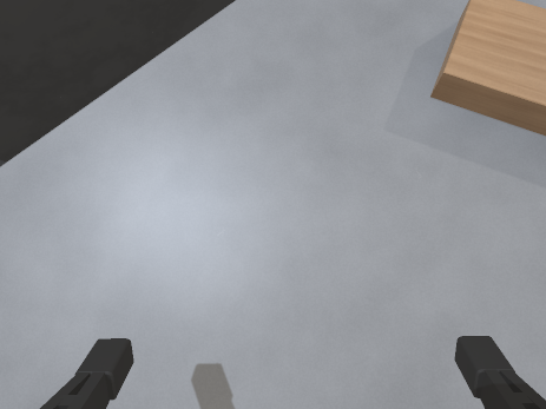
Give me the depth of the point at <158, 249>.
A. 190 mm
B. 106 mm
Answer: A.
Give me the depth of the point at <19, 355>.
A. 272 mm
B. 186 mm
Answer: B.
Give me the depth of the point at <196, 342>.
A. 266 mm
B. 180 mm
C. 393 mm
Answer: B.
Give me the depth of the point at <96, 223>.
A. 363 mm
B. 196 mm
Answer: B.
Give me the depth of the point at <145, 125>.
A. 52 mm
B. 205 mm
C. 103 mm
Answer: B.
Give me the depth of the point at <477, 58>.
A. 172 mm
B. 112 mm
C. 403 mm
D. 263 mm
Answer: A.
